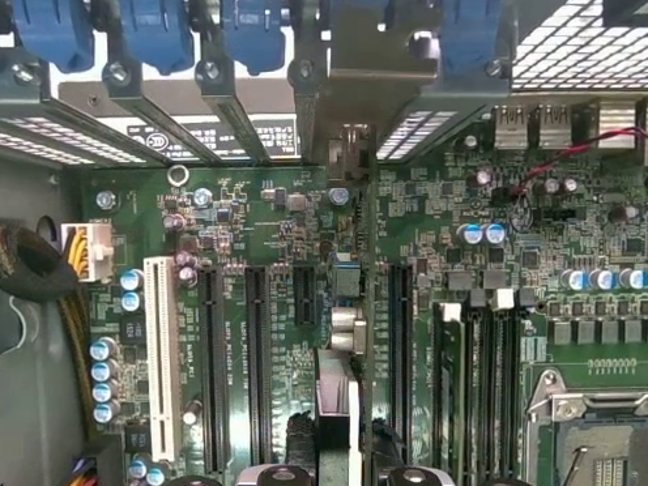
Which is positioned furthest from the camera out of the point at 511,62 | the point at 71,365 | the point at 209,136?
the point at 71,365

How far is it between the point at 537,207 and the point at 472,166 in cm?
3.3

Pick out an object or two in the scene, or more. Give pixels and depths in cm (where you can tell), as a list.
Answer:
- CPU socket (610,448): 22.6 cm
- gpu (339,481)
- motherboard (553,237): 22.5 cm
- blue retention clips (153,24): 9.8 cm

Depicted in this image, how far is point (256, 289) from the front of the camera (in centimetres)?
22.1

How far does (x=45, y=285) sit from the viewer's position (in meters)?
0.166

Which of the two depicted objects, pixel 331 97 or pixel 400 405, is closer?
pixel 331 97

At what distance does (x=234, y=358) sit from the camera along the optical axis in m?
0.222

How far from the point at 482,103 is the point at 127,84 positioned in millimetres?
80

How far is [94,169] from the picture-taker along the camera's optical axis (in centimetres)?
21.8

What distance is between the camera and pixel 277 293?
223 mm

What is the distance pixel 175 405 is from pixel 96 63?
150 mm

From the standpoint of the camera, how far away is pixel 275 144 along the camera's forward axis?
183 mm

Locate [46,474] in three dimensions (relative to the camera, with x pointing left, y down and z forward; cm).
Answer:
(10.9, 9.1, 19.2)

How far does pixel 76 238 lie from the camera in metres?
0.196

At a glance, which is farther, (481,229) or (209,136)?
(481,229)

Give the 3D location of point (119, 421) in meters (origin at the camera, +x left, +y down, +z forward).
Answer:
(0.090, 0.078, 0.219)

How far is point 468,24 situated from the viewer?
0.332 ft

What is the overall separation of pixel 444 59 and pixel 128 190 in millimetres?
156
